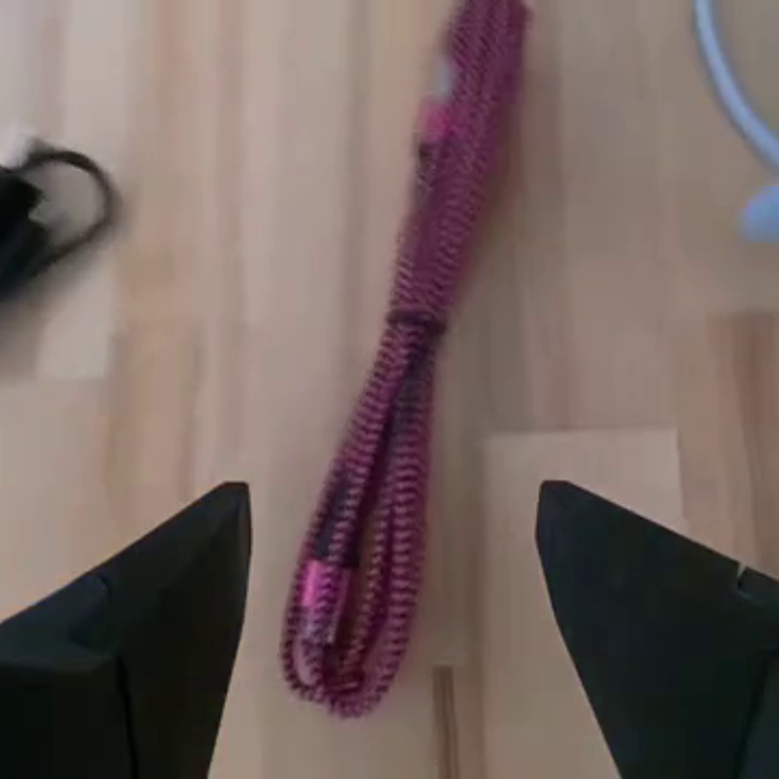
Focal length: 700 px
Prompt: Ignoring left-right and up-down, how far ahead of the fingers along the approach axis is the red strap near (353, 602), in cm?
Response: 2.8 cm.

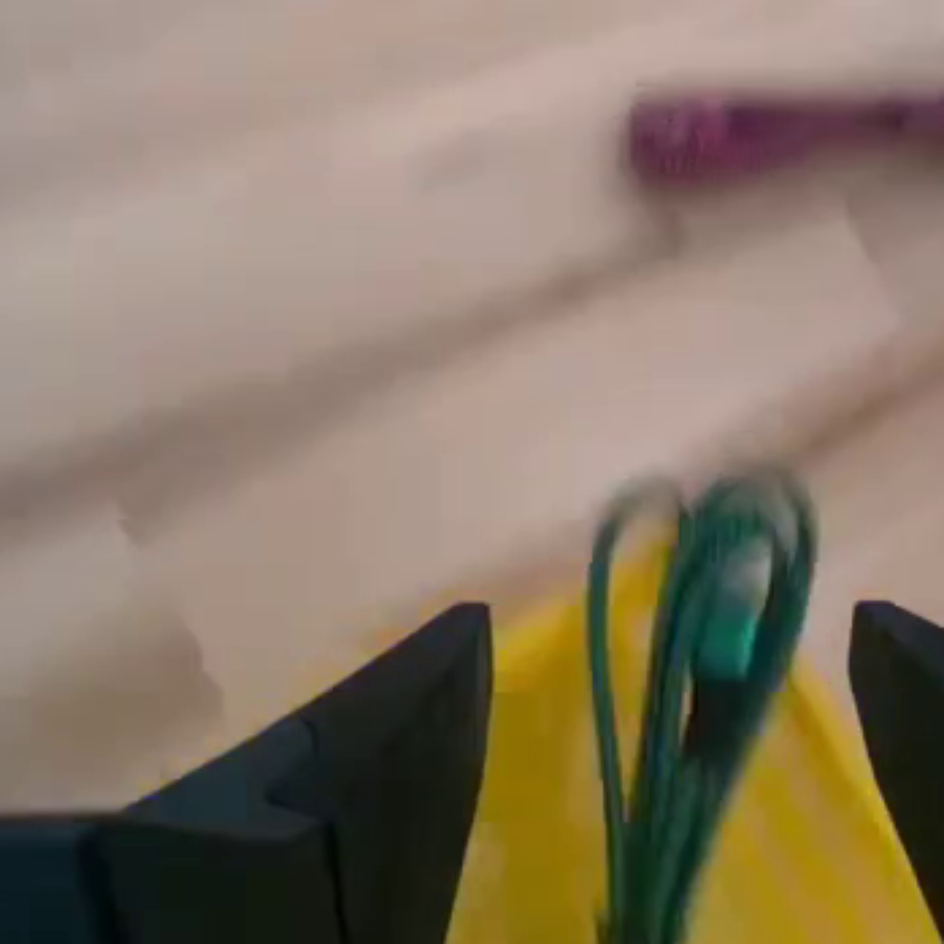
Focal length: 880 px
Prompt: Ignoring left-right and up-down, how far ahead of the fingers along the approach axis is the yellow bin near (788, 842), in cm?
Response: 4.9 cm.

